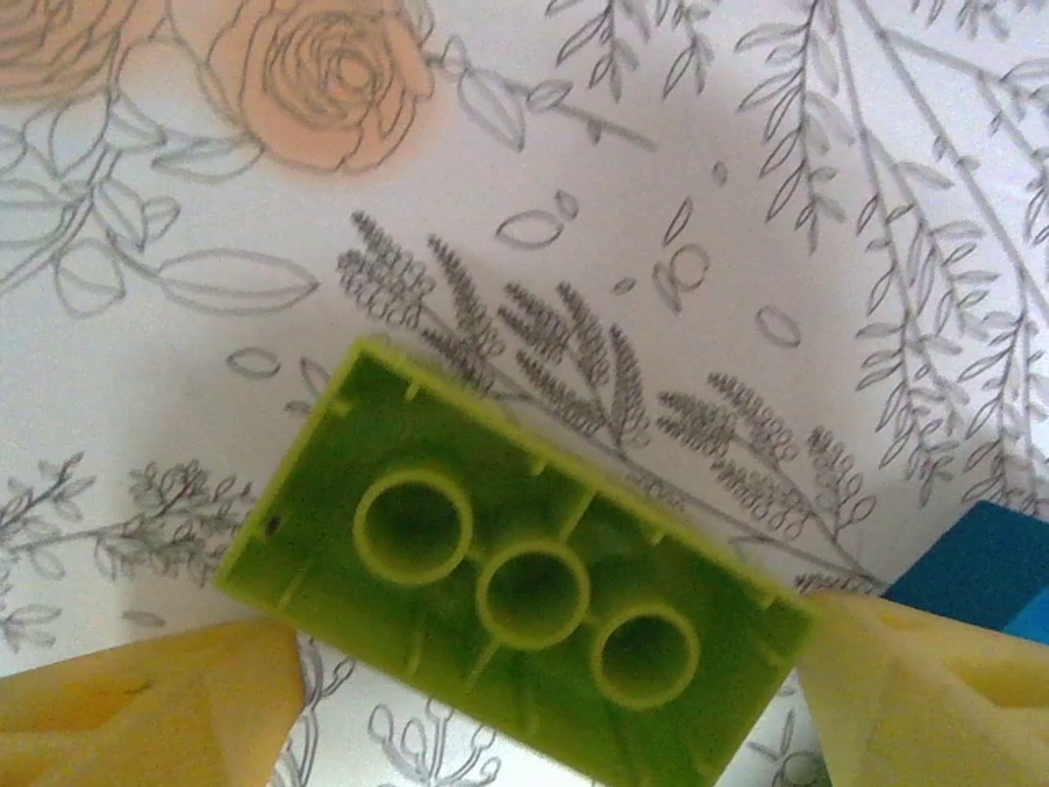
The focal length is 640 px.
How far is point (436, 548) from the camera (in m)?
0.08
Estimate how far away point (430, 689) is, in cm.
8.0
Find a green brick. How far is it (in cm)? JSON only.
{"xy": [420, 533], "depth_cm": 8.7}
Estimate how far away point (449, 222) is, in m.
0.09
